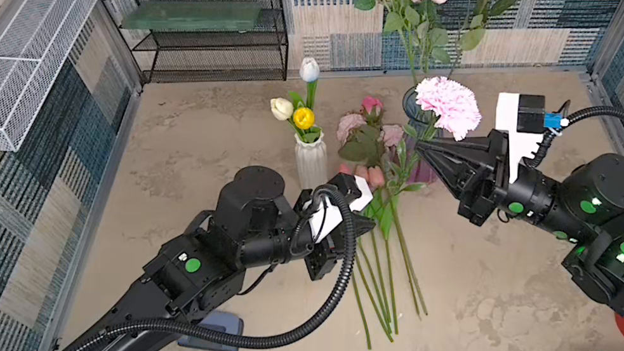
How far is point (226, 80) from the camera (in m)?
1.237
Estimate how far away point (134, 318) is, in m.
0.466
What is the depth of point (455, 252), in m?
0.934
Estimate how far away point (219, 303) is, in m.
0.518
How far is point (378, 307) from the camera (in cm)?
86.2
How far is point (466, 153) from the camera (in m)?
0.527
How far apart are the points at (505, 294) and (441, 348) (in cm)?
15.7
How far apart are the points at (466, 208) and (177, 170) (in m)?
0.734
